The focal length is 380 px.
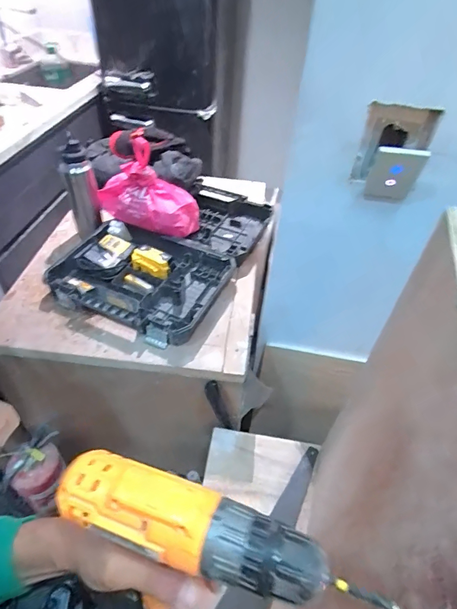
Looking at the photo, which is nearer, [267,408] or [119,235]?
[119,235]

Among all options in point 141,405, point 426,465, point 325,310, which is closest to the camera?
point 426,465

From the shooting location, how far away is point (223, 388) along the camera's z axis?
91.6 cm

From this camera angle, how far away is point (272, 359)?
1.260 m

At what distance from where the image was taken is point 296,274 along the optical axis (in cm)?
108.5

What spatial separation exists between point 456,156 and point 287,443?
2.423ft

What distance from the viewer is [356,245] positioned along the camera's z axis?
3.126ft

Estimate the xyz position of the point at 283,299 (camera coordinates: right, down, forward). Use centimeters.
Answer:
(16.1, -1.5, 112.3)

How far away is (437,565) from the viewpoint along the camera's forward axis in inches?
10.48

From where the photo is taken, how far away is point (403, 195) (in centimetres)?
73.1

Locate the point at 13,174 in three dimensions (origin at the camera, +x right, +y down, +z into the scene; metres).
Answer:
(-0.841, -0.508, 1.492)

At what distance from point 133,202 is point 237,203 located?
367 millimetres

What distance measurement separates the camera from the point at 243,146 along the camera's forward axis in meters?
2.101

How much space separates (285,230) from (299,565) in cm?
91.3

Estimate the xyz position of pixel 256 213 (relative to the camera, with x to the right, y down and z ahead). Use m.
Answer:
(0.092, -0.300, 1.251)

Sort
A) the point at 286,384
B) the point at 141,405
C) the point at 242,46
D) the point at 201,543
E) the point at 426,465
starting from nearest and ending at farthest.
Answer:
the point at 201,543, the point at 426,465, the point at 141,405, the point at 286,384, the point at 242,46

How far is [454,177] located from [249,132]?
1.538m

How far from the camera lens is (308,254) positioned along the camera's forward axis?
1048mm

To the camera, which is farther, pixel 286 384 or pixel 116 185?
pixel 286 384

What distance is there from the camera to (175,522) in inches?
9.38

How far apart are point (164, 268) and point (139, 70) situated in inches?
45.57

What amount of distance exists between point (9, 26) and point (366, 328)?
2.219 meters
